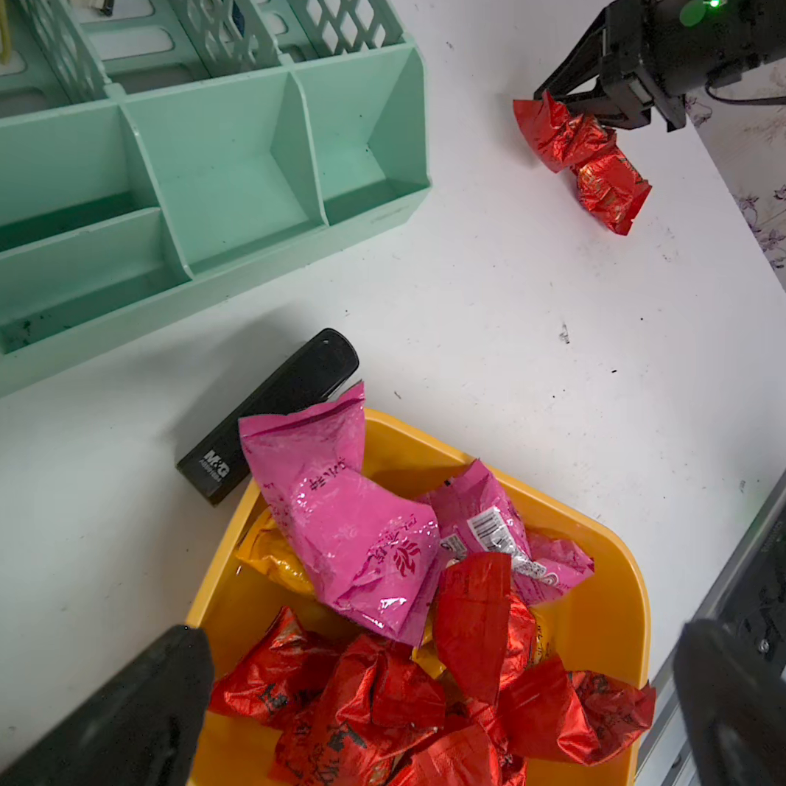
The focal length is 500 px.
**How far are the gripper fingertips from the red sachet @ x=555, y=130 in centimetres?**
Roughly 39.7 cm.

